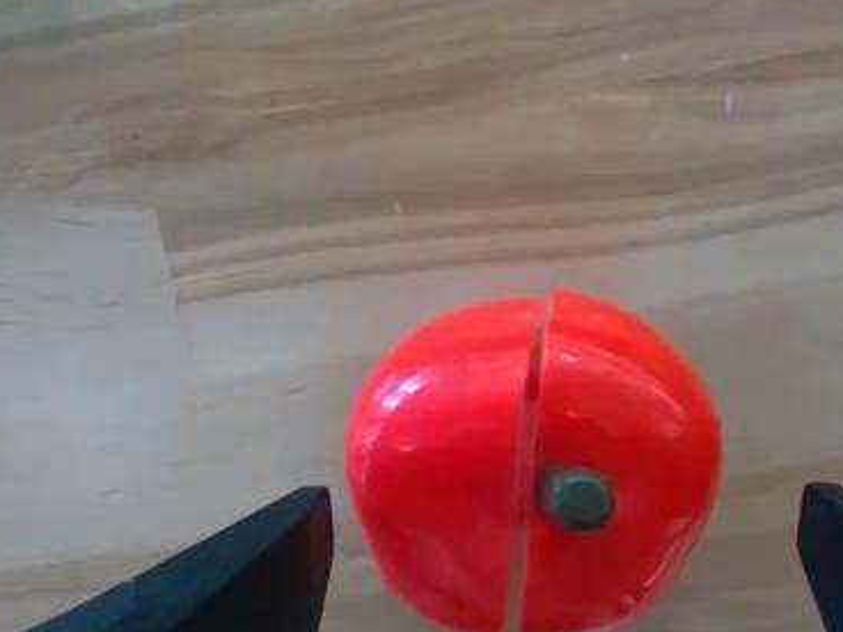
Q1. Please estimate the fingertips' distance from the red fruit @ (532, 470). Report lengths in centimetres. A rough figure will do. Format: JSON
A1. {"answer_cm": 1}

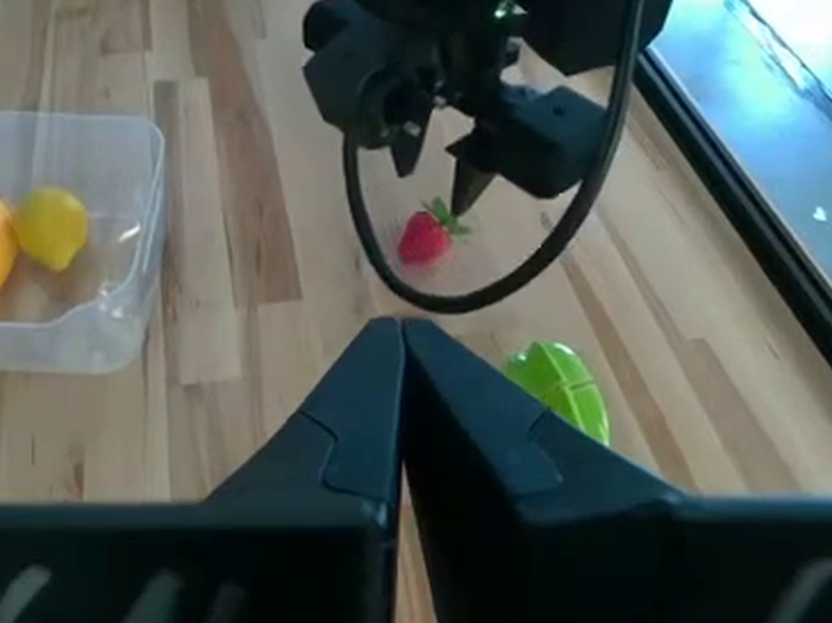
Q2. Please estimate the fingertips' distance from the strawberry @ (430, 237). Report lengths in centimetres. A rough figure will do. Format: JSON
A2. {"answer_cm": 38}

